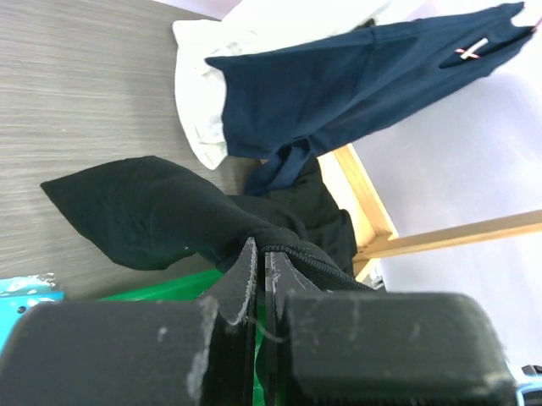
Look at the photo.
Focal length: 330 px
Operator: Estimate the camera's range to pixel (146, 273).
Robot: 0.479 meters.
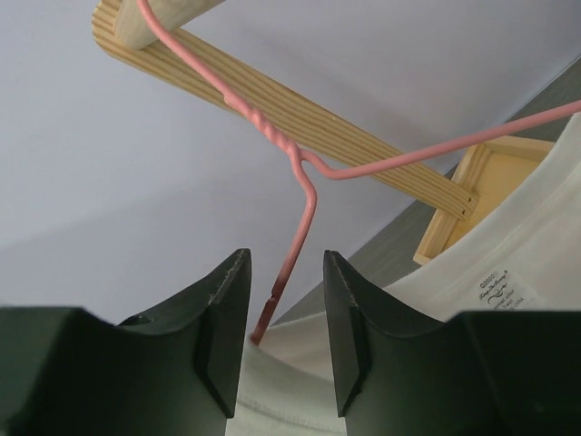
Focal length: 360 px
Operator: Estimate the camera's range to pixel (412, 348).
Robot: 0.046 meters.
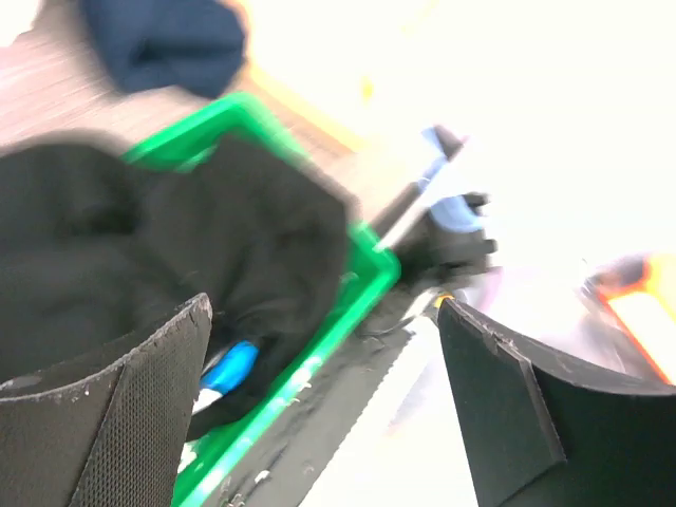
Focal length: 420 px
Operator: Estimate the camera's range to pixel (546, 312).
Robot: 0.626 meters.
